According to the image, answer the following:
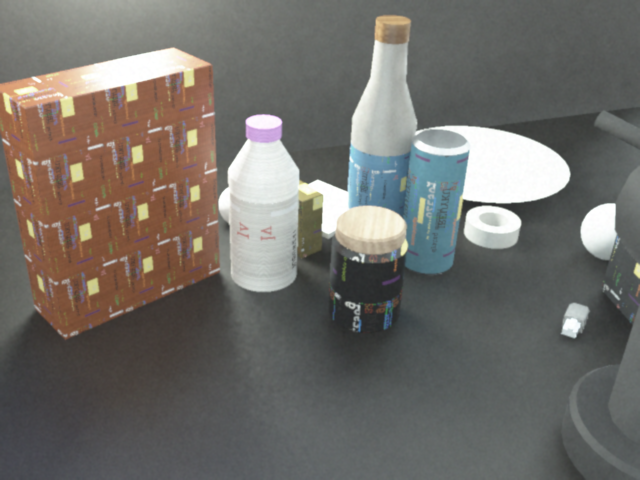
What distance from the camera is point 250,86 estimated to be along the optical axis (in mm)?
926

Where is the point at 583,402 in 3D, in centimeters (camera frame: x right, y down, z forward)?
(18.7, 11.6, 53.6)

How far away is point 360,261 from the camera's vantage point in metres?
0.607

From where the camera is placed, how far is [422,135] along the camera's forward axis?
686 millimetres

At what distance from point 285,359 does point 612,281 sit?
0.318 meters

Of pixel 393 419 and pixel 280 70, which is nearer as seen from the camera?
pixel 393 419

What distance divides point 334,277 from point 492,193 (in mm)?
319

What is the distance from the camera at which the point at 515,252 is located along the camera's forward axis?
2.540 ft

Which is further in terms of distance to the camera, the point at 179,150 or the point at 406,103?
the point at 406,103

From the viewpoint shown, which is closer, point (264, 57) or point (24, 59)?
point (24, 59)

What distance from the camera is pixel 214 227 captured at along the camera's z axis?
0.693 meters

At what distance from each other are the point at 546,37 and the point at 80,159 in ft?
2.404

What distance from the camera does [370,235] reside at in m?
0.604

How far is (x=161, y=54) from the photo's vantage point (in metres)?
0.633

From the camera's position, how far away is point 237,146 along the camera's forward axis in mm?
960

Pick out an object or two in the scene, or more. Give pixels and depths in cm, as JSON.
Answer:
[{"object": "can", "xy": [434, 199], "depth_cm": 68.4}, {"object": "plug", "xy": [574, 319], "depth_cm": 65.8}]

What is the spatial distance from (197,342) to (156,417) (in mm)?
90

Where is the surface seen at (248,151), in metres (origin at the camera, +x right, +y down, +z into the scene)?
(-0.061, -0.076, 0.646)
